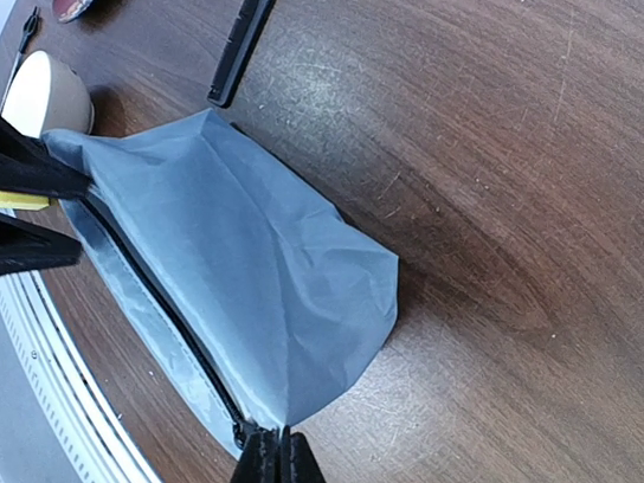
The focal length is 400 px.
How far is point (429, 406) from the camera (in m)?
0.175
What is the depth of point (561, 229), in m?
0.146
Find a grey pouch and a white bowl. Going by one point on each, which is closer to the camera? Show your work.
Grey pouch: at (261, 301), depth ≈ 12.4 cm
White bowl: at (47, 97), depth ≈ 26.7 cm
Depths: 12.4 < 26.7
Answer: grey pouch
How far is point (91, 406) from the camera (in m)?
0.327
